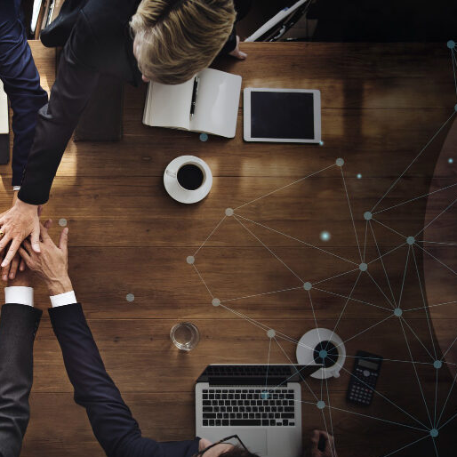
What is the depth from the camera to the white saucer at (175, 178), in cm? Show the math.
Opposite edges: (162, 179), (213, 179)
True span across the view ≈ 15.8 cm
Apparent span = 213 - 162 = 51 px
Focal length ≈ 460 px
Depth = focal length * true span / apparent span = 460 * 15.8 / 51 = 142.5 cm
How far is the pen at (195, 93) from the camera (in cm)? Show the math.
Opposite edges: (197, 75), (191, 115)
True span across the view ≈ 12.7 cm
Apparent span = sqrt((197 - 191)^2 + (115 - 75)^2) = 40 px
Depth = focal length * true span / apparent span = 460 * 12.7 / 40 = 146.1 cm
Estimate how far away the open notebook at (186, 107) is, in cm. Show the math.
Opposite edges: (145, 103), (240, 103)
True span across the view ≈ 30.1 cm
Apparent span = 240 - 145 = 95 px
Depth = focal length * true span / apparent span = 460 * 30.1 / 95 = 145.7 cm
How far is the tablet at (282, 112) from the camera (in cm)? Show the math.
Opposite edges: (243, 116), (320, 116)
True span across the view ≈ 25.1 cm
Apparent span = 320 - 243 = 77 px
Depth = focal length * true span / apparent span = 460 * 25.1 / 77 = 149.9 cm
